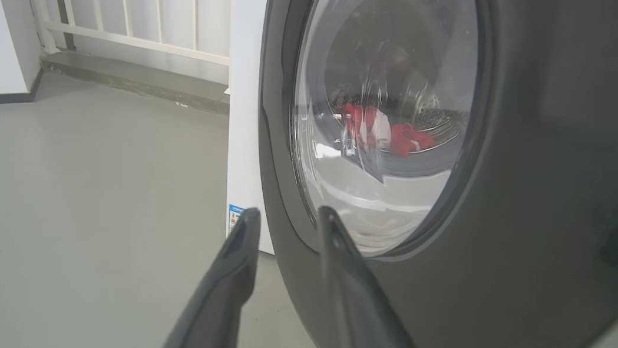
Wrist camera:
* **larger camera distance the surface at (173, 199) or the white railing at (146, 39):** the white railing at (146, 39)
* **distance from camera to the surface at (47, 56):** 1.500 m
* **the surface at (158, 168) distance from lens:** 0.971 m
